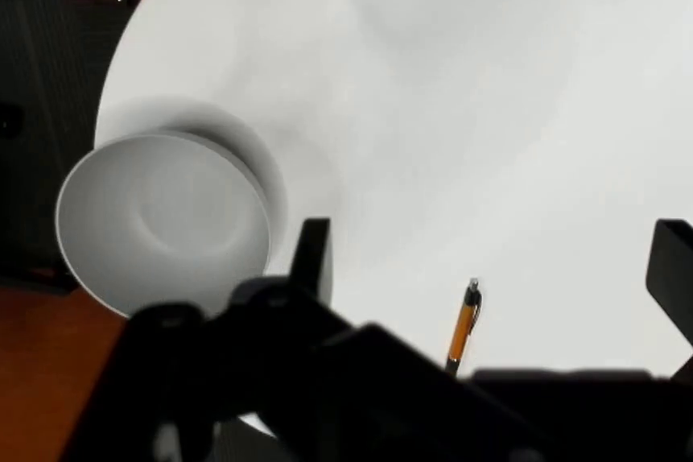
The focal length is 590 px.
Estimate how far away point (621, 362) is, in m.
0.59
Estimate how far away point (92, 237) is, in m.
0.49
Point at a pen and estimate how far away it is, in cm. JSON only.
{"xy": [464, 326], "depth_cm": 57.6}
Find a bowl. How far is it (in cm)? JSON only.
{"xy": [173, 220], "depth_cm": 53.3}
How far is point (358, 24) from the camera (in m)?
0.48
